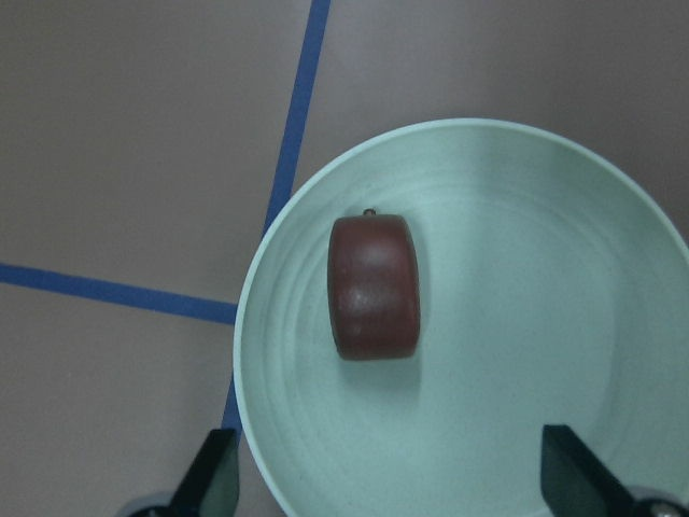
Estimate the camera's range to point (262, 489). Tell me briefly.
In this image, the depth of point (262, 489) is roughly 22.4 cm.
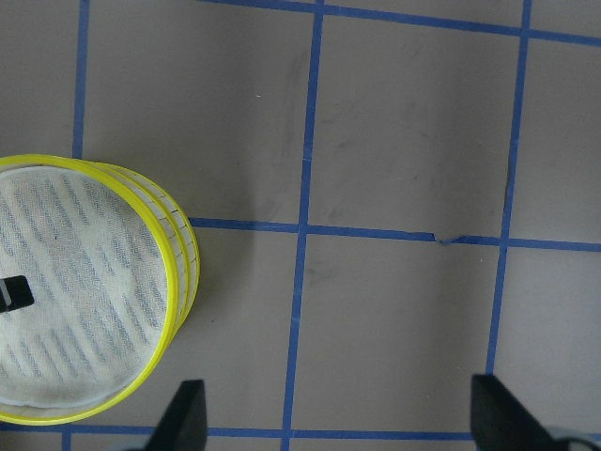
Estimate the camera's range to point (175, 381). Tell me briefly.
In this image, the depth of point (175, 381) is roughly 48.4 cm.
